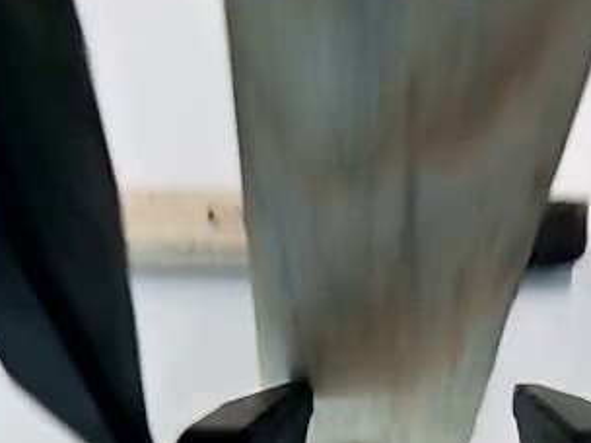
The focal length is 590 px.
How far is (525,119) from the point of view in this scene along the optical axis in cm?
7.1

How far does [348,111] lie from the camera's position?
0.229 ft

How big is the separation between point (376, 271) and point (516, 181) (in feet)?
0.07

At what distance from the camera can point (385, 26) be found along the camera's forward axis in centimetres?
6.5

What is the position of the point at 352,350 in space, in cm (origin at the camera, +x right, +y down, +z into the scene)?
(0.9, 2.0, 9.1)

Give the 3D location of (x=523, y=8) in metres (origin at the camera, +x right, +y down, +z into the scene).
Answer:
(0.024, -0.022, 0.064)

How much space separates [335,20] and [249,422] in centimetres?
4.8

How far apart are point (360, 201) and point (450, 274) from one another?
1.8cm

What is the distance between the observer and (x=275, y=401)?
0.08 m

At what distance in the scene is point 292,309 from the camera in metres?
0.09

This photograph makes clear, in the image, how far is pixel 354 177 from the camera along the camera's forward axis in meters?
0.07

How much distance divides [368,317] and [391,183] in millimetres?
23

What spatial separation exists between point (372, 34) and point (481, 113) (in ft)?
0.05

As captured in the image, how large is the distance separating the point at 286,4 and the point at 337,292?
0.04 meters

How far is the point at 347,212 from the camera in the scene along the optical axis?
77 millimetres

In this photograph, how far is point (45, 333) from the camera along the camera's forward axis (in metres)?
0.07

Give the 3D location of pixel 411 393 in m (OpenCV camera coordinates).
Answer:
(0.019, 0.029, 0.096)

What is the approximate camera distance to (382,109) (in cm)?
6.9
